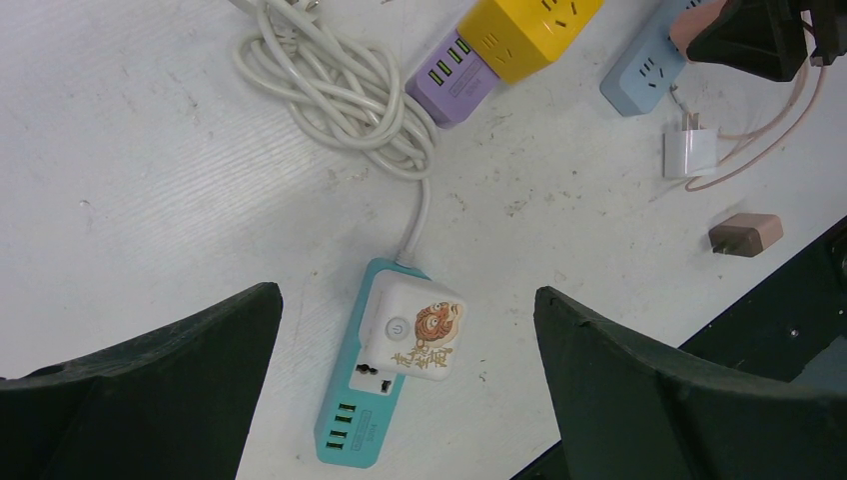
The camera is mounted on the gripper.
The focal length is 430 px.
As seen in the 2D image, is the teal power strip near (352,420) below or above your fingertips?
below
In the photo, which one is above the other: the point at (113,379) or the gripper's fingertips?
the gripper's fingertips
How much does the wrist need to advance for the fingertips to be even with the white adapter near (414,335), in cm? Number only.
4.4
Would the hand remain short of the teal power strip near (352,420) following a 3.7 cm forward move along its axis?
no
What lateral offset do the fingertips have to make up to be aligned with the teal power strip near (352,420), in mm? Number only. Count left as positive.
+48
